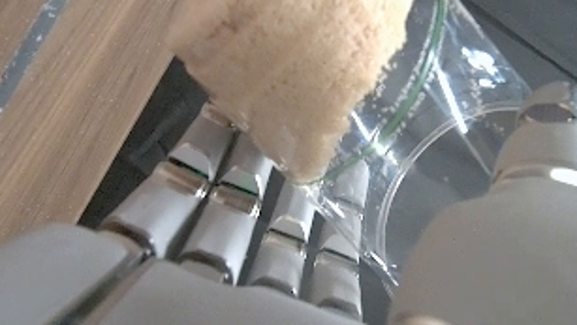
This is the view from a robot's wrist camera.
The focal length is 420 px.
<question>how far past pixel (57, 213) is pixel (160, 83), depth-wise</question>
<answer>4.8 inches</answer>
<question>depth of pixel (177, 134)</question>
<answer>21.9 inches</answer>
<question>Next: pixel (53, 106) or pixel (181, 126), which is closer to the camera?</question>
<answer>pixel (53, 106)</answer>
